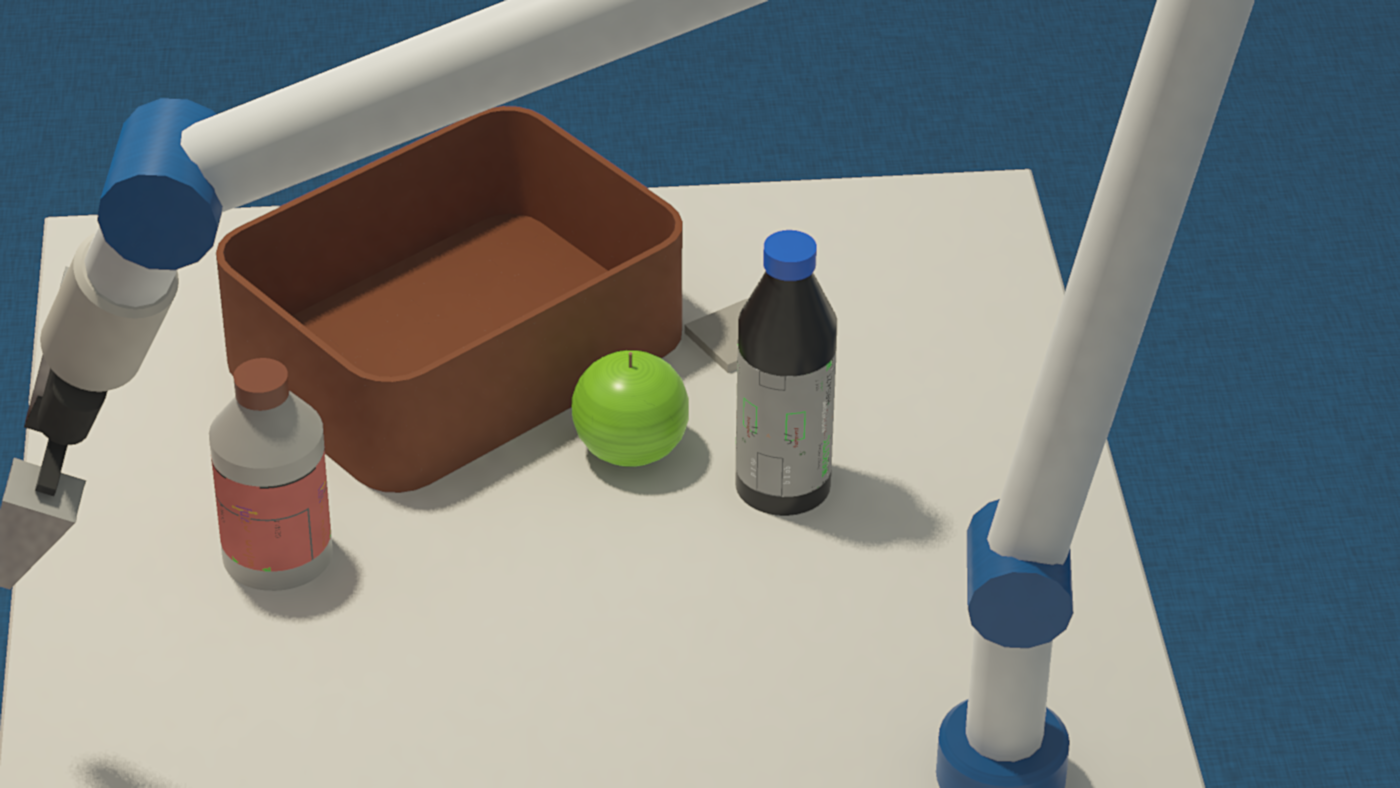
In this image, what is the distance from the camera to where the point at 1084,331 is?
5.350 ft

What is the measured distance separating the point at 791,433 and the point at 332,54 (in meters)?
1.88

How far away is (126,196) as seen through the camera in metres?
1.51

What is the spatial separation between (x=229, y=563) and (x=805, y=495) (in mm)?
335

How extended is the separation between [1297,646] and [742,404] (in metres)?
1.21

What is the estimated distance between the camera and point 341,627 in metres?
1.94

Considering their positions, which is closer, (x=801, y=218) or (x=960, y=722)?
(x=960, y=722)

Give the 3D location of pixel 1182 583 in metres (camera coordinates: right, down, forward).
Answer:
(0.436, 0.171, 3.114)

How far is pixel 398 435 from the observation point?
1999 millimetres

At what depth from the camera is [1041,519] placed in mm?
1705

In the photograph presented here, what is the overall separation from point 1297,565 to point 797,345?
1308 mm

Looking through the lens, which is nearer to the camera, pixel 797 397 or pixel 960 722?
pixel 960 722

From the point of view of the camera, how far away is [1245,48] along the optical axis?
3.78 m

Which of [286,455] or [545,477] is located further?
[545,477]

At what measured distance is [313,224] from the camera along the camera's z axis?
6.960ft

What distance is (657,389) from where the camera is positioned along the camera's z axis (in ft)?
6.59

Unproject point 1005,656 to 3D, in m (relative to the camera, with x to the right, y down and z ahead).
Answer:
(0.157, 0.135, 1.766)
